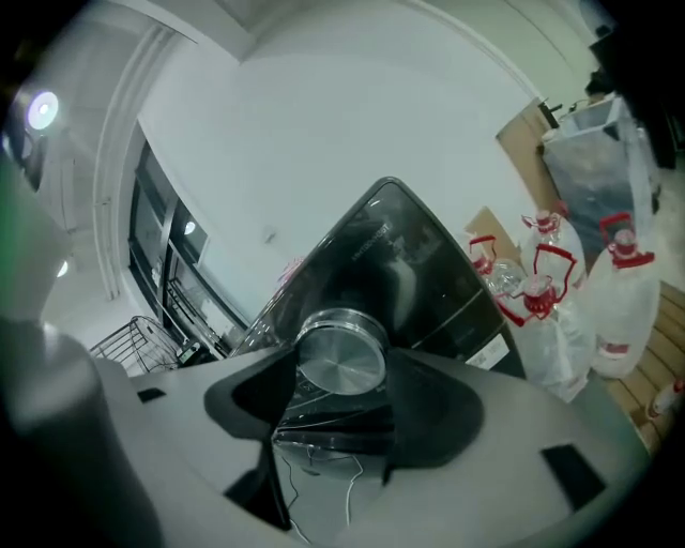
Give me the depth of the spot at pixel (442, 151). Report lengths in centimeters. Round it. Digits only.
60
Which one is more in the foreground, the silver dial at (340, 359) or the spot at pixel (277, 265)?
silver dial at (340, 359)
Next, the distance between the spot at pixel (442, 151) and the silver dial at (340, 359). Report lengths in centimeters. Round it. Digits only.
94
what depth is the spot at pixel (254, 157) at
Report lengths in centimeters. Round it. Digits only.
76
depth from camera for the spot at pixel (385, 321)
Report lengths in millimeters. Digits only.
102
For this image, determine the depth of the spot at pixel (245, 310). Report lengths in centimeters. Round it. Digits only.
164
